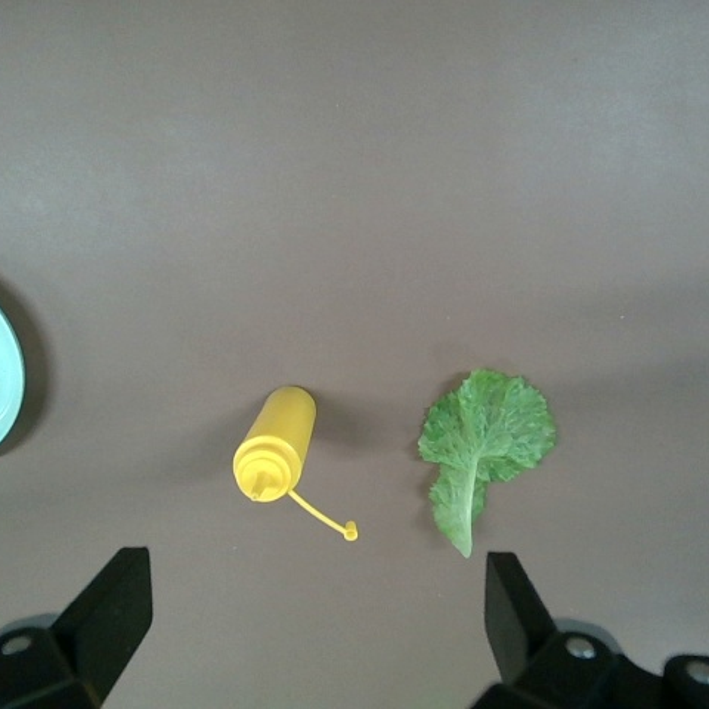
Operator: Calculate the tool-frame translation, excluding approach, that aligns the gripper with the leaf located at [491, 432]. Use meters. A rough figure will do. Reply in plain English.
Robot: In the end effector's frame, pointing the fingers straight at the leaf located at [491, 432] calls for a shift of 0.13 m right and 0.05 m down.
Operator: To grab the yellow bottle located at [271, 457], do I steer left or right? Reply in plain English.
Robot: With respect to the fingers, the yellow bottle located at [271, 457] is located on the left.
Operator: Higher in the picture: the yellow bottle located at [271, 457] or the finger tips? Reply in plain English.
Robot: In the picture, the yellow bottle located at [271, 457] appears higher than the finger tips.
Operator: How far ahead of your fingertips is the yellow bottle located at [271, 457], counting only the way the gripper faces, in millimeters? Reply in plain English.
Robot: The along-axis distance from the fingertips to the yellow bottle located at [271, 457] works out to 219 mm.
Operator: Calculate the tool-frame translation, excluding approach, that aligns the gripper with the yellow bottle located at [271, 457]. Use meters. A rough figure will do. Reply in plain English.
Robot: In the gripper frame, pointing the fingers straight at the yellow bottle located at [271, 457] calls for a shift of 0.05 m left and 0.03 m down.
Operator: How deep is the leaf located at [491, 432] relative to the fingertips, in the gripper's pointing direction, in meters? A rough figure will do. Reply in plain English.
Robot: The approach-axis offset between the TCP and the leaf located at [491, 432] is 0.35 m.
